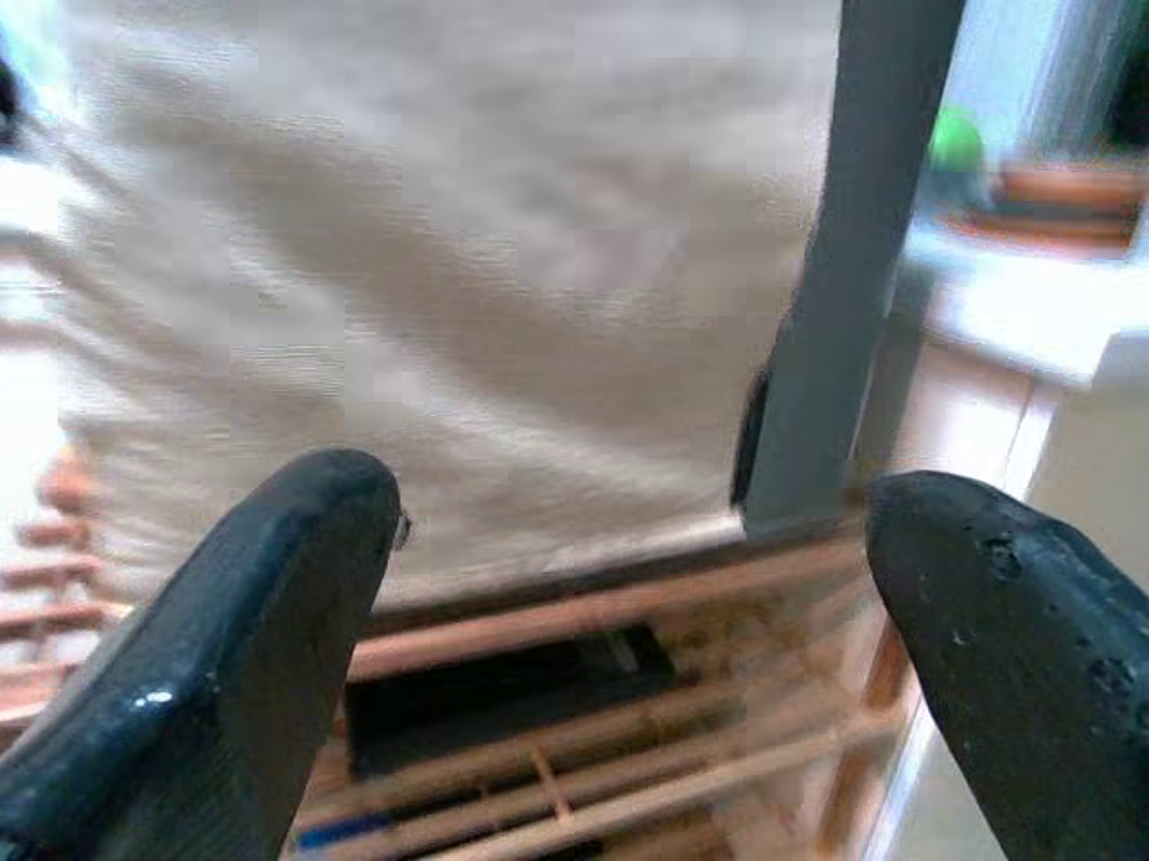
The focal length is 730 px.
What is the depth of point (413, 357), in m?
0.318
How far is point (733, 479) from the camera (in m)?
0.426
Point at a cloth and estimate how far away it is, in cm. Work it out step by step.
Pixel: (451, 269)
Opposite edges: (54, 302), (789, 302)
Apparent size = 789 - 54 = 735 px
Physical size ≈ 32.3 cm
Distance from the camera = focal length * physical size / apparent size = 730 * 32.3 / 735 = 32.1 cm
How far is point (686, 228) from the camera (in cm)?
33.7
